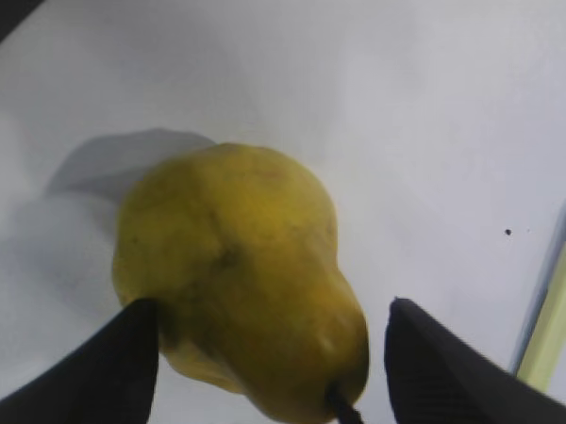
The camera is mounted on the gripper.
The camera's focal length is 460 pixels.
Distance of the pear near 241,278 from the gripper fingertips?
About 2.6 centimeters.
